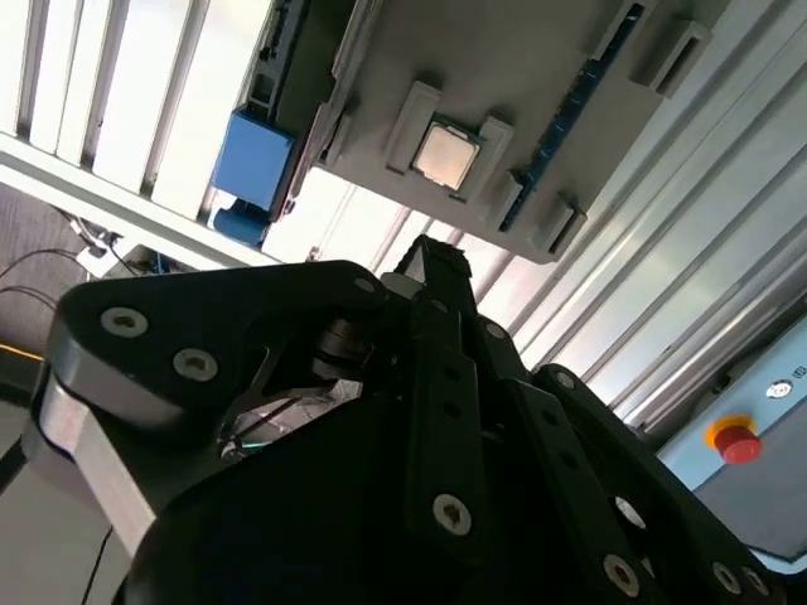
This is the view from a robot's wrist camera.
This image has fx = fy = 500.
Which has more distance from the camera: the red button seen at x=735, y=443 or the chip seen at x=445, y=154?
I think the red button.
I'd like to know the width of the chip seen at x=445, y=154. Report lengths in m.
About 0.032 metres across.
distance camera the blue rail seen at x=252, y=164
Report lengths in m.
About 0.162 metres.
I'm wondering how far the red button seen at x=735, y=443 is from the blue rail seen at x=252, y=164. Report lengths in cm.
It comes to 38.9 centimetres.
